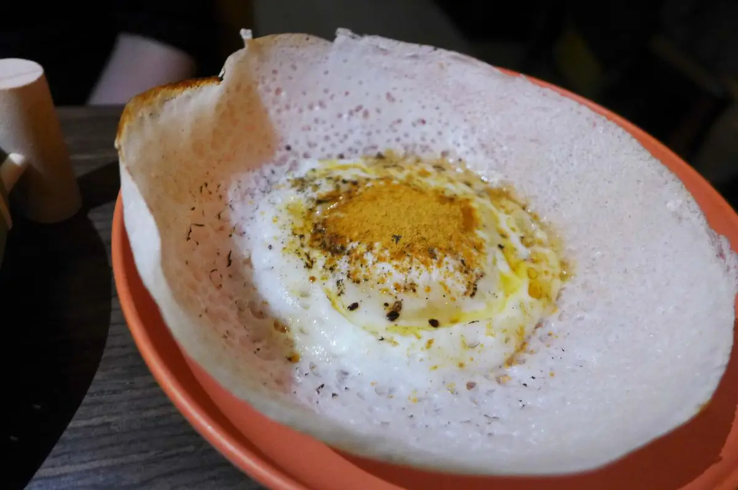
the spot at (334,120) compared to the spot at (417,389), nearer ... the spot at (417,389)
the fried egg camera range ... 19.3 cm
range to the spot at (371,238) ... 19.7 cm
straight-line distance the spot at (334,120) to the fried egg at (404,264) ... 6.0 cm
